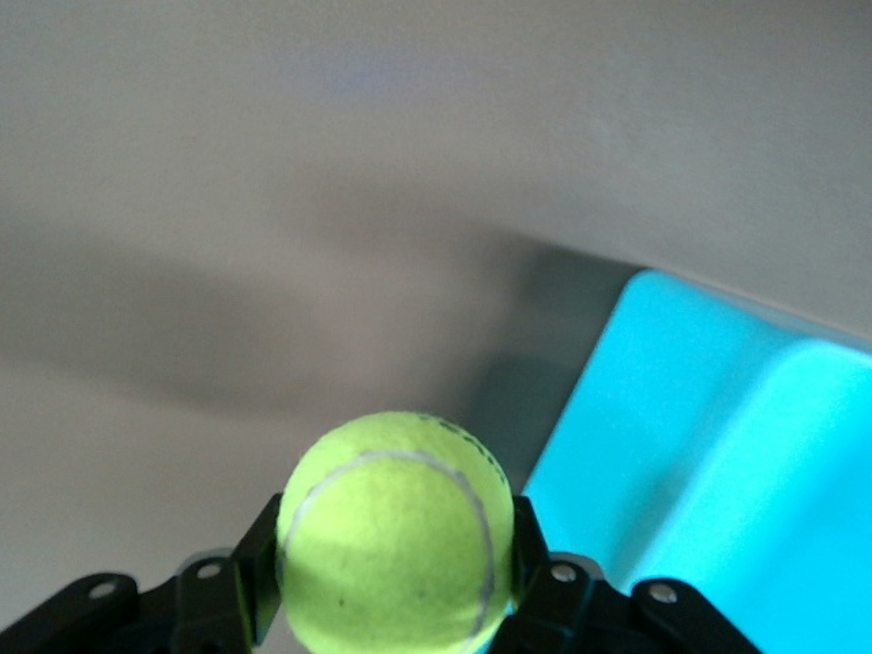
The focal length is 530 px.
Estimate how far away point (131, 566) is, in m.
0.26
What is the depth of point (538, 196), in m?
0.21
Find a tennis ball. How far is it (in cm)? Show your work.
Location: (395, 527)
Edge pixels: (277, 532), (512, 532)
Size in the image = 512 - 277 = 235 px
Real size ≈ 5.8 cm
Distance = focal length × real size / size in the image = 530 × 5.8 / 235 = 13.1 cm
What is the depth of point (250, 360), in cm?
22.1
